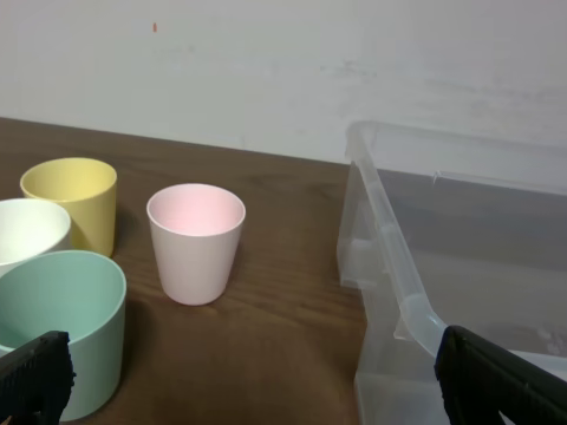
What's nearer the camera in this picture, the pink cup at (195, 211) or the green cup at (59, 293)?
green cup
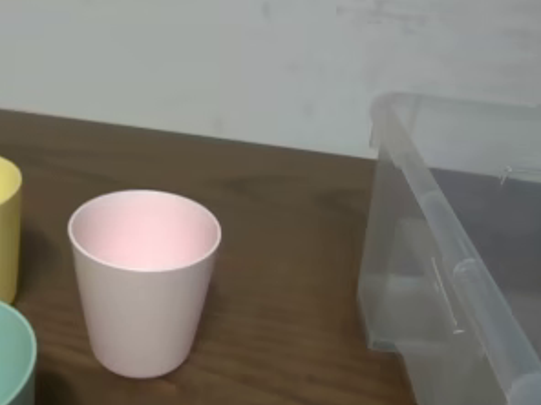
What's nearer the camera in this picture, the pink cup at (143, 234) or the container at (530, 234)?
pink cup
